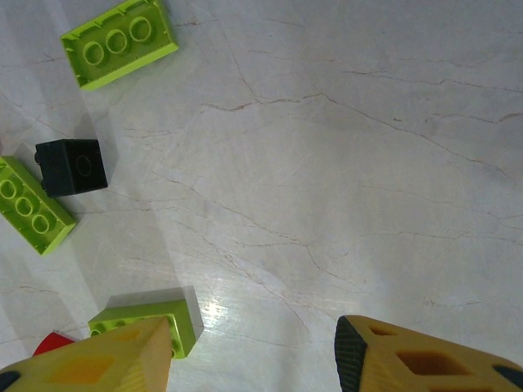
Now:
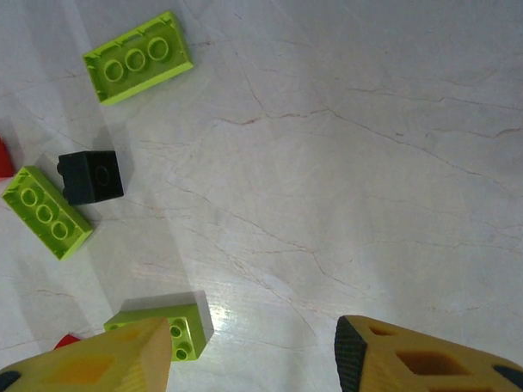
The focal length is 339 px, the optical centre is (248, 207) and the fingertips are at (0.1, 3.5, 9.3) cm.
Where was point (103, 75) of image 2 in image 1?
[83, 58]
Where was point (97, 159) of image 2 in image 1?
[78, 148]
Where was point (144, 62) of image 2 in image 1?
[126, 44]
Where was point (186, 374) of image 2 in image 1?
[175, 372]
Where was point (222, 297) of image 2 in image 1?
[212, 293]
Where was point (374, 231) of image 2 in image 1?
[370, 223]
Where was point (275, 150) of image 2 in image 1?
[266, 137]
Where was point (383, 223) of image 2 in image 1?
[379, 215]
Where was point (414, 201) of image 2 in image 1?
[412, 191]
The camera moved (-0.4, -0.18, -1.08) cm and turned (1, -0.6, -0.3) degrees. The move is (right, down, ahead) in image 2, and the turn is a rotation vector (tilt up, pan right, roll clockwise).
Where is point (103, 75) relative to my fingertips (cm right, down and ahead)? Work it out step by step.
In image 1: (83, 58)
Lens distortion: small
Corrected for the turn = (83, 58) rotated by (-1, 0.6, 0.3) degrees = (89, 65)
Disparity in x = 89 - 103 = -14 px
Pixels from centre = 89 - 248 = -159 px
Depth = (focal length × move right - pixels from centre × move ahead) / disparity = (339 × (-0.4) - (-159) × (-1.08)) / (-14) = (-135.6 - 171.72) / (-14) = -307.32 / (-14) = 22.0 cm
Right of the camera ≈ -9.5 cm
Down from the camera ≈ -8.7 cm
From the fingertips = (right, down, depth) - fingertips = (-9.5, -8.7, 22.0) - (0.1, 3.5, 9.3) = (-9.6, -12.2, 12.7) cm
Between the fingers? no
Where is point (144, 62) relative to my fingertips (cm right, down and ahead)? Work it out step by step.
In image 1: (126, 44)
Lens distortion: small, but the shift is too small to rely on once the turn is undone
Estimated depth ≈ 20.0 cm
Right of the camera = (x - centre x) × depth / focal length = (144 - 248) × 20.0 / 339 = -6.1 cm
Down from the camera = (y - centre y) × depth / focal length = (62 - 207) × 20.0 / 339 = -8.6 cm
From the fingertips = (right, down, depth) - fingertips = (-6.1, -8.6, 20.0) - (0.1, 3.5, 9.3) = (-6.2, -12.1, 10.7) cm
Between the fingers? no
